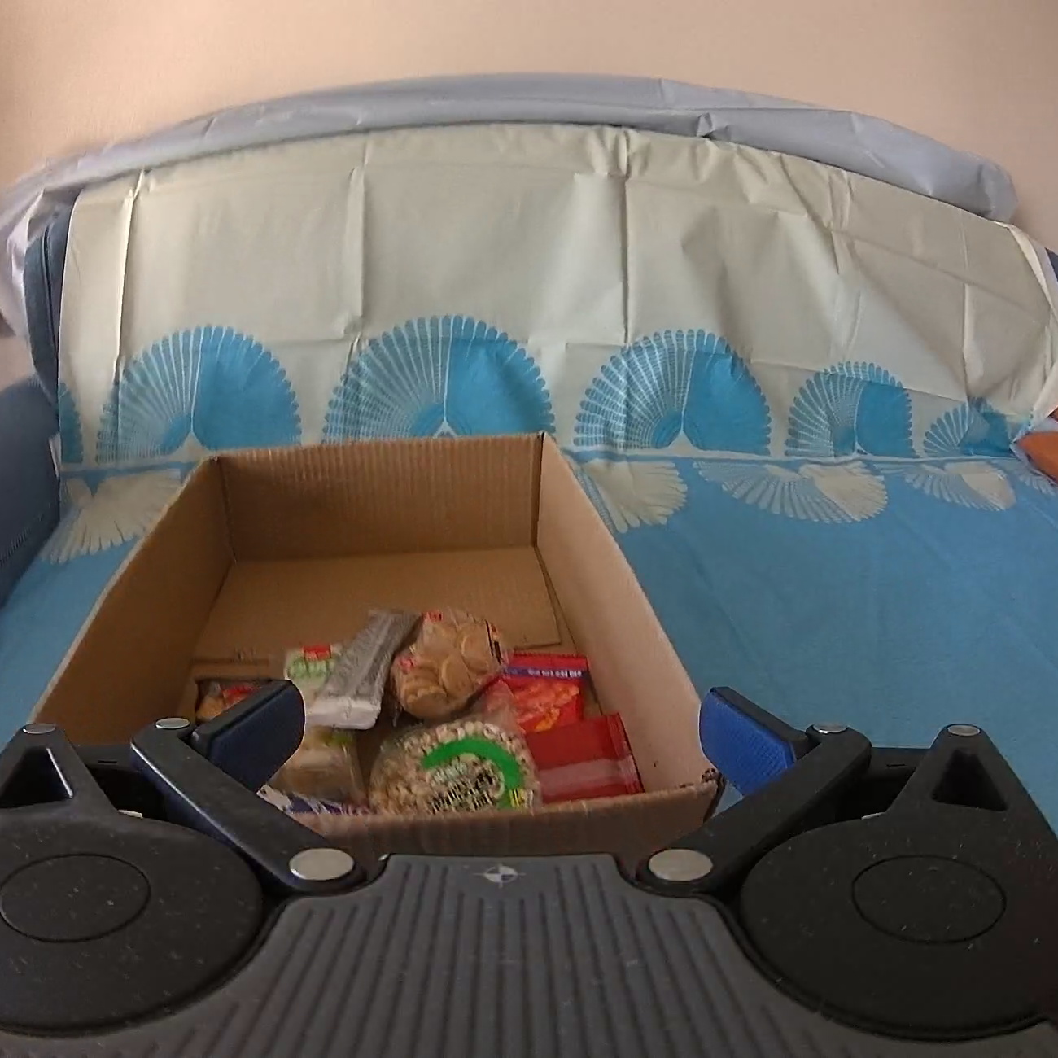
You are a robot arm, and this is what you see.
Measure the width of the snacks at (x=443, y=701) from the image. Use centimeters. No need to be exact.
5

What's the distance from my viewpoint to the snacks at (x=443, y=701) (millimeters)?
316

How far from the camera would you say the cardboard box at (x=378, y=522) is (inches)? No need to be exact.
19

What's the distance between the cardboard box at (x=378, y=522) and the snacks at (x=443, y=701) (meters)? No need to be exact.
0.22

